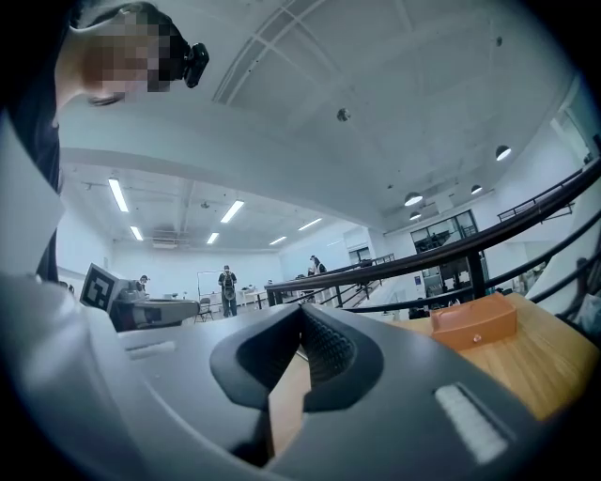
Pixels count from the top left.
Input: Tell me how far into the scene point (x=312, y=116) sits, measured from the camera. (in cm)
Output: It's 217.3 cm away.
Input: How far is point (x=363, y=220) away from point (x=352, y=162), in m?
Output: Approximately 1.710 m.
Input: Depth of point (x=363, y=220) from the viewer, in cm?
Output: Maybe 410.3 cm.
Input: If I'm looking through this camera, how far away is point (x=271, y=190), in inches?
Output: 72.0 in, roughly.
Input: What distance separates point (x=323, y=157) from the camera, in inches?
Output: Roughly 123.7 in.
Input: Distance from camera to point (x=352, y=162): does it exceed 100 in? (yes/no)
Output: Yes.
